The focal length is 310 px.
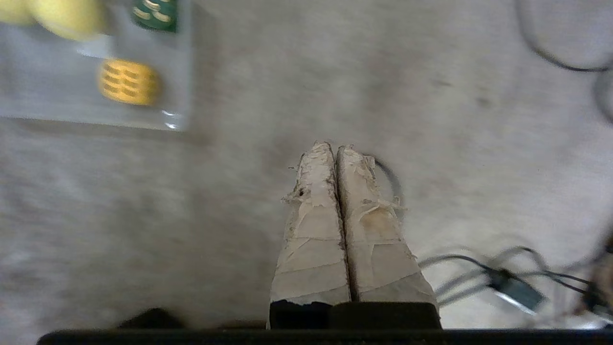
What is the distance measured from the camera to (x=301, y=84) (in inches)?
18.27

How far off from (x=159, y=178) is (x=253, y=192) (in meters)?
0.147

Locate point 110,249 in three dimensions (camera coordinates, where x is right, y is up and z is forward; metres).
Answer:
(-0.323, -0.124, 0.504)

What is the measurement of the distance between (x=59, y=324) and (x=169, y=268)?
21.8 cm

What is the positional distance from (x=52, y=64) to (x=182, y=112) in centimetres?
17.7

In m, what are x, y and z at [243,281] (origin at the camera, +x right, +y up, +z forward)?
(-0.113, -0.191, 0.549)

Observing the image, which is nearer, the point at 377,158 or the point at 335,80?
the point at 335,80

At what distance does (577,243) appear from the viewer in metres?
0.615

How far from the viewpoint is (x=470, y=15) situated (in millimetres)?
467

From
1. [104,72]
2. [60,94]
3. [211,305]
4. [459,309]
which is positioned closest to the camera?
[104,72]

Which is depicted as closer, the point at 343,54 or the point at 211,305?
the point at 343,54

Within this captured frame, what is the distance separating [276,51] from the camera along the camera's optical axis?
0.447 metres

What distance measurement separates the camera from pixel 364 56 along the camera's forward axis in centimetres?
46.4

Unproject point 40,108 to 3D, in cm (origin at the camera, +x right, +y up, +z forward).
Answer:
(-37.6, 9.2, 43.1)

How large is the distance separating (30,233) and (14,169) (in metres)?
0.103

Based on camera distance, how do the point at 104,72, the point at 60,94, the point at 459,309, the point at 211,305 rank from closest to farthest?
the point at 104,72 → the point at 60,94 → the point at 211,305 → the point at 459,309

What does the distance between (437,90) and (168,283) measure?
55.7cm

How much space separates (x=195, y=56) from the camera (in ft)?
1.427

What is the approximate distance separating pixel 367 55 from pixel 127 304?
57.8 centimetres

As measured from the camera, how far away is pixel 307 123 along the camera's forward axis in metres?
0.482

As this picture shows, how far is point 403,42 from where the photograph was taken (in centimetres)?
46.5

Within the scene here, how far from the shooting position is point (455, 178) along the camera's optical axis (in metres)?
0.542

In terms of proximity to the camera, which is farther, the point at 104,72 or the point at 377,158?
the point at 377,158
